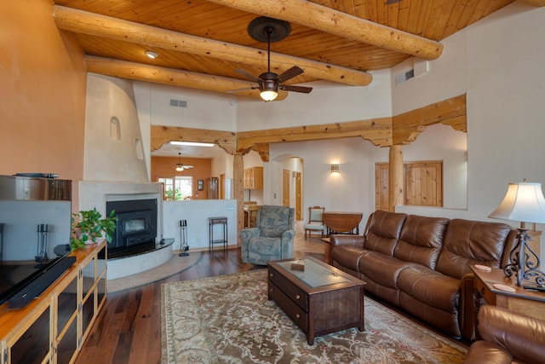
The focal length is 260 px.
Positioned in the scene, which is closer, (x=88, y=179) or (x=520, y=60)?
(x=520, y=60)

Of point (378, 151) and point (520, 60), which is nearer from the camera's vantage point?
point (520, 60)

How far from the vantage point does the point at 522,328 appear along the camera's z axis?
1.35m

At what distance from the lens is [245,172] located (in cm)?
923

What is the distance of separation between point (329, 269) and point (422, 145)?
4687 millimetres

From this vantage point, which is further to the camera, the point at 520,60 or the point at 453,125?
the point at 453,125

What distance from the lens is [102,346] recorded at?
87.0 inches

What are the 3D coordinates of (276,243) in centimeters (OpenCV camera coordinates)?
(6, 99, 423)

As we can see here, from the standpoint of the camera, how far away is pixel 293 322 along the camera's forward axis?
2.54m

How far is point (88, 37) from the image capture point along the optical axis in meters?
3.58

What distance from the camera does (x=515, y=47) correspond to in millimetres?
2953

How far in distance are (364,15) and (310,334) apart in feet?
11.4

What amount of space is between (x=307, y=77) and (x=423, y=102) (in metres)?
2.00

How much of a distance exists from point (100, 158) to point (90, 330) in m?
2.61

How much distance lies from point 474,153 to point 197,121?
4.82 metres

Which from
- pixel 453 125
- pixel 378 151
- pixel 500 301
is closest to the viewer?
pixel 500 301

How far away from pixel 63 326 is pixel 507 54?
498 centimetres

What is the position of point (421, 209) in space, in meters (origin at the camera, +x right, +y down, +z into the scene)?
(2.26, 0.41, 3.96)

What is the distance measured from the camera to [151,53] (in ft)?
12.9

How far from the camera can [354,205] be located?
22.2 feet

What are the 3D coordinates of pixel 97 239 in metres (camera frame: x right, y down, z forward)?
(-2.03, 0.66, 3.04)

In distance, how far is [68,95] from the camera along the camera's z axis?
11.1 feet

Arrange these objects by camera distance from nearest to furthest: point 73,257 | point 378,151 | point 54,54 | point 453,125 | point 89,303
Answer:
point 73,257, point 89,303, point 54,54, point 453,125, point 378,151
